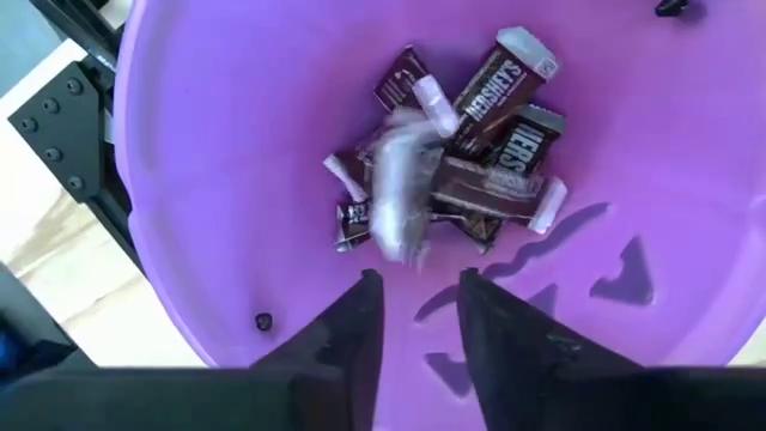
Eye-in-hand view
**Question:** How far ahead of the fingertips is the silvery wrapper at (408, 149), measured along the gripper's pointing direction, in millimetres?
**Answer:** About 82 mm.

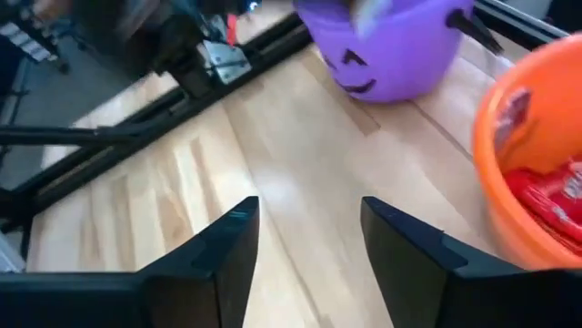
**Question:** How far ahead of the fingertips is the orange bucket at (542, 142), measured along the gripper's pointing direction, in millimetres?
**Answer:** About 126 mm.

